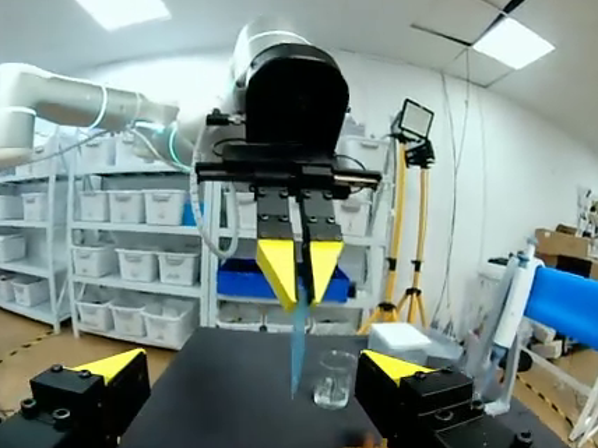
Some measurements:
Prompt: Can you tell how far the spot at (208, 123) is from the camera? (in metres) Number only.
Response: 0.240

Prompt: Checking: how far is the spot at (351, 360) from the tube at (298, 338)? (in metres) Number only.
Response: 0.331

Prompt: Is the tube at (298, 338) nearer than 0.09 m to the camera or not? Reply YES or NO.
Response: NO

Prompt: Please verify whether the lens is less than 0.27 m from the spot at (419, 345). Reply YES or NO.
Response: NO

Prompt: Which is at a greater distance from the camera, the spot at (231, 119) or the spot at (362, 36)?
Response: spot at (362, 36)

